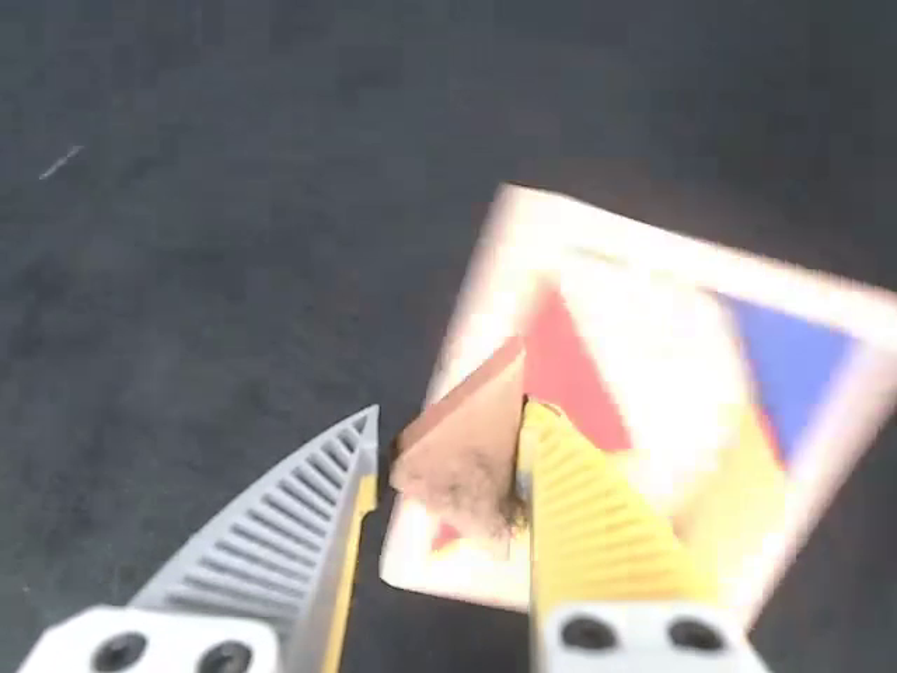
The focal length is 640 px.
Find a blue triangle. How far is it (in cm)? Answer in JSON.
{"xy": [795, 354], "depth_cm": 17.8}
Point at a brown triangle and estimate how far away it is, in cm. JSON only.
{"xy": [453, 466], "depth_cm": 11.9}
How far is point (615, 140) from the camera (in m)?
0.159
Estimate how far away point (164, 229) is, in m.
0.157
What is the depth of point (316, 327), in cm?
16.8
